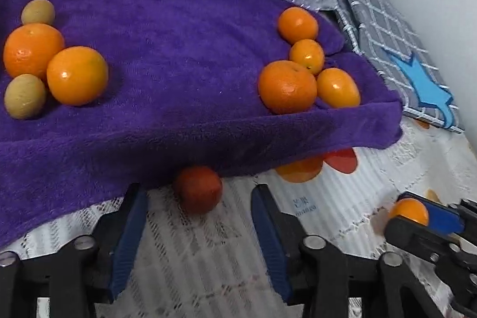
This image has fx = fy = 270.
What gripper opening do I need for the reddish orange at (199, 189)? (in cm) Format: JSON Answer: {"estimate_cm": 2.2}
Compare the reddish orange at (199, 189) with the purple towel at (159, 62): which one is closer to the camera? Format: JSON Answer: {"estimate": "reddish orange"}
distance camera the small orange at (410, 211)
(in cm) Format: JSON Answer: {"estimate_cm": 12.3}
